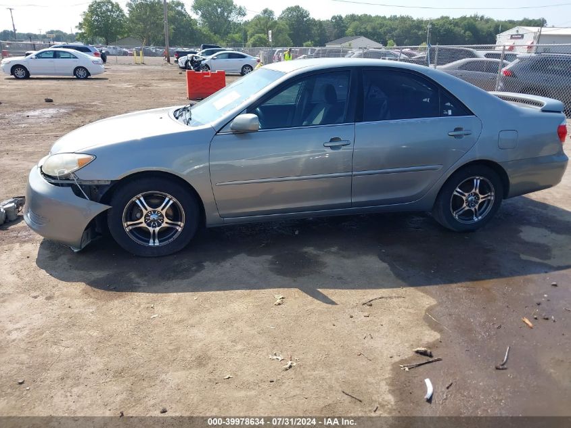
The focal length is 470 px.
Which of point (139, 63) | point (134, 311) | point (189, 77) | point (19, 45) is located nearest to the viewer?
point (134, 311)

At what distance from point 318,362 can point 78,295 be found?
6.65 ft

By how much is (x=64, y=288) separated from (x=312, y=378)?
224 cm

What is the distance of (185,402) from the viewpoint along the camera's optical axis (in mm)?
2658

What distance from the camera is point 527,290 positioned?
12.9ft

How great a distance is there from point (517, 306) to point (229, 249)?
101 inches

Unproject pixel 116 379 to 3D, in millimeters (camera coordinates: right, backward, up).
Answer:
(-1016, -2831, -993)

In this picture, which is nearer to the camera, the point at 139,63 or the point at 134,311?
the point at 134,311

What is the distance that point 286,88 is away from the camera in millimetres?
4402

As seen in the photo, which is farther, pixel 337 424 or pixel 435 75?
pixel 435 75

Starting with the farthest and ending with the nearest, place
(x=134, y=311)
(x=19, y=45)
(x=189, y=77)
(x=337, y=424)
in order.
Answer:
(x=19, y=45) > (x=189, y=77) > (x=134, y=311) > (x=337, y=424)

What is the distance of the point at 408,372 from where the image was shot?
293 centimetres

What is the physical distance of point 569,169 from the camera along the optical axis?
7.34m

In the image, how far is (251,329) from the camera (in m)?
3.34

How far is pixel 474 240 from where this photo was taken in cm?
489

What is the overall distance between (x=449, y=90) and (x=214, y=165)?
2.44 metres

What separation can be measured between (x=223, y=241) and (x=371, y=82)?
214 cm

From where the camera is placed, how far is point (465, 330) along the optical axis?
3.36 meters

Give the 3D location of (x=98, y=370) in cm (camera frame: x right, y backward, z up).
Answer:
(-115, -291, -96)

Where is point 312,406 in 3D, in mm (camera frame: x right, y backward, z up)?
(149, -2635, -1075)

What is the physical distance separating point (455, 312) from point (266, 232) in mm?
2135

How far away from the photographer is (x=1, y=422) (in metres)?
2.50

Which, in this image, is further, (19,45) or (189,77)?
(19,45)
